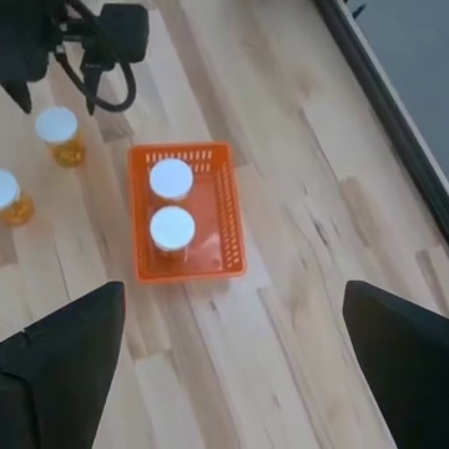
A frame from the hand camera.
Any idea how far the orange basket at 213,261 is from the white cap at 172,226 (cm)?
8.4 cm

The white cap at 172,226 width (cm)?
4.5 cm

